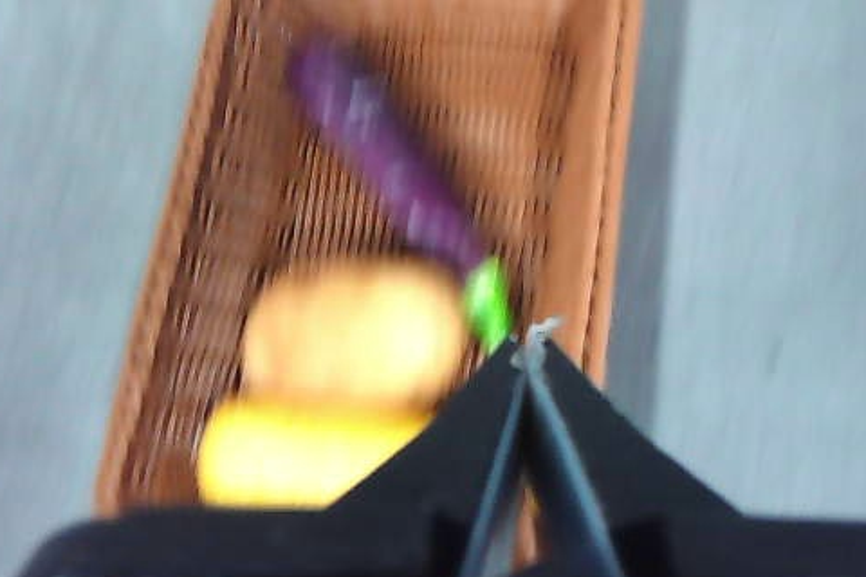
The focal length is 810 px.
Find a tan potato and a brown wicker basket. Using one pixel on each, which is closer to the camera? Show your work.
Tan potato: at (356, 330), depth ≈ 31.2 cm
Brown wicker basket: at (493, 11), depth ≈ 40.5 cm
Depths: 31.2 < 40.5
Closer to the camera: tan potato
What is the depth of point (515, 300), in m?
0.370
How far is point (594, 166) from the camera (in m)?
0.331
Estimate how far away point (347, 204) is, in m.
0.389
